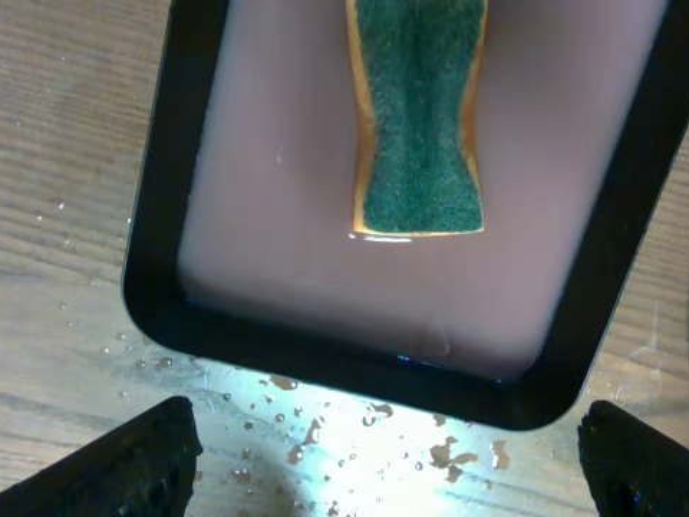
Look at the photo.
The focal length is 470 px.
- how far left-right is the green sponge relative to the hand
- My estimate is 0.4 inches to the right.
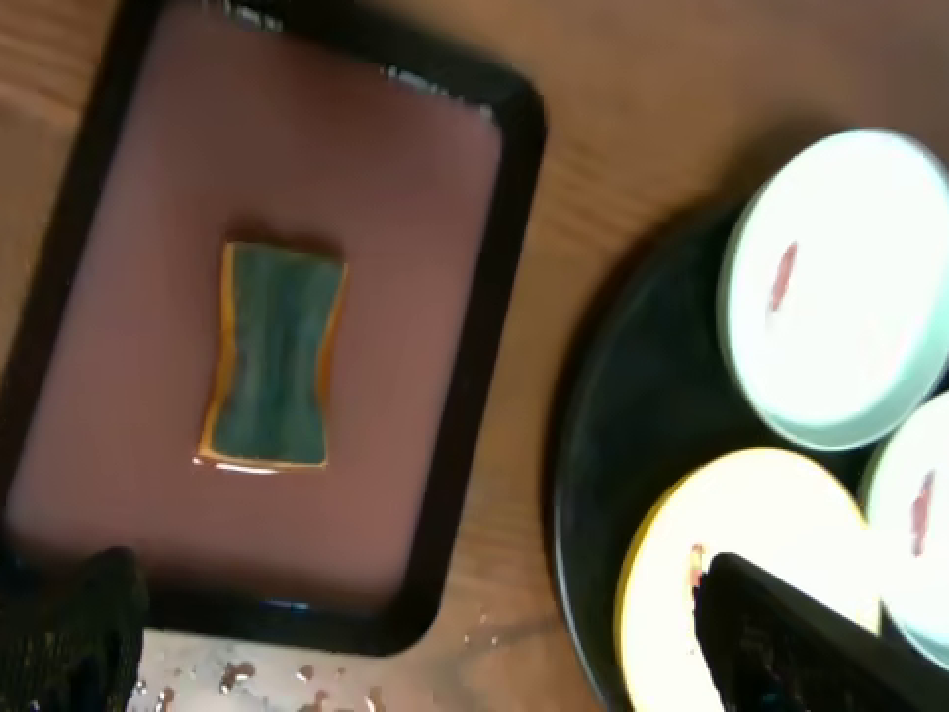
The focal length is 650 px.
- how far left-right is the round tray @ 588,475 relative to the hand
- My estimate is 3.5 inches to the right.
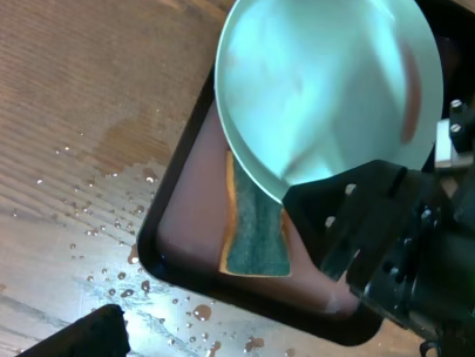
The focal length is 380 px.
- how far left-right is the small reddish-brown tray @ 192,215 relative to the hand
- My estimate is 2.7 inches to the left.
